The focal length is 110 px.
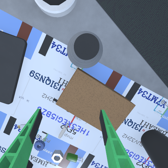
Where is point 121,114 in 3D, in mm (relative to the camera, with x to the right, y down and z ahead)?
(71, 59, 225)

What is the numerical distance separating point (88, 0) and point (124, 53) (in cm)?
13.6

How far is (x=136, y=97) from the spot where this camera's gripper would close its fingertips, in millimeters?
189

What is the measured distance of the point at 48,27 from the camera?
0.799ft

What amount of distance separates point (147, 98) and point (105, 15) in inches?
8.29

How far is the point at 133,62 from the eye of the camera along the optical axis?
26.7 centimetres

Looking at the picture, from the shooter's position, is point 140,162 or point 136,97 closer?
point 136,97

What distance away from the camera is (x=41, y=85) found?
26.4cm

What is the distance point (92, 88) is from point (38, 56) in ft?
0.47

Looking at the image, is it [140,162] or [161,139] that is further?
[140,162]

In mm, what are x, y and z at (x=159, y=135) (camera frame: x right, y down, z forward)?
(169, 116, 270)

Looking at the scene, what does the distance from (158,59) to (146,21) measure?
337mm

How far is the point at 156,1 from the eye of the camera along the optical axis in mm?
945

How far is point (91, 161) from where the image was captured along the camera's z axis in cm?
30.9

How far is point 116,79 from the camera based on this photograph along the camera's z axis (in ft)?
0.89

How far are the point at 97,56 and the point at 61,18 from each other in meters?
0.15

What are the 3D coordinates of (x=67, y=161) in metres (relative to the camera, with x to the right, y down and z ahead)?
(-0.046, 0.211, 0.307)

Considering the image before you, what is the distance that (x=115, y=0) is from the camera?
927 millimetres

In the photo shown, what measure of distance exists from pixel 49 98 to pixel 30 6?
206mm

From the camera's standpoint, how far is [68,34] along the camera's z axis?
24.8 centimetres

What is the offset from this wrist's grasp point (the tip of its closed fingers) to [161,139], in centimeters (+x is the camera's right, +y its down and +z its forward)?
(18.4, 7.8, 10.1)

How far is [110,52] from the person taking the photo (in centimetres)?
26.0
